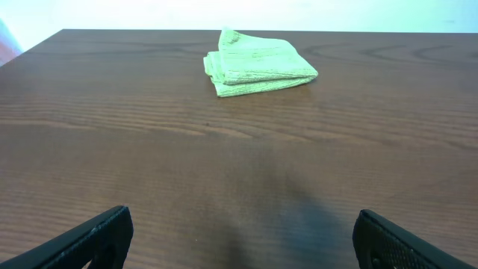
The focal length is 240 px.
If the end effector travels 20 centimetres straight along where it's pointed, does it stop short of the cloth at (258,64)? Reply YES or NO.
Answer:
YES
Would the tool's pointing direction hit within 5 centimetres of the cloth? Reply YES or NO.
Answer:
YES
